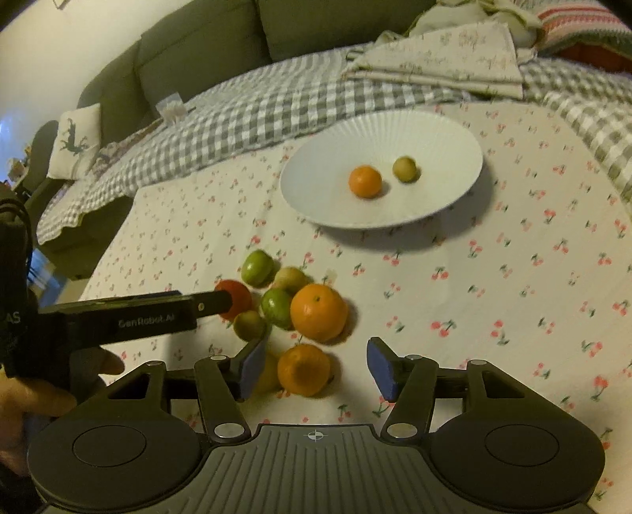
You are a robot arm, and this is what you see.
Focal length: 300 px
If the left half of the photo were blacked out, could you still see the part of the white ribbed plate at (448, 154)?

yes

Where would you grab the white ribbed plate at (448, 154), its right or left side, to pull it in toward the middle of the image?

left

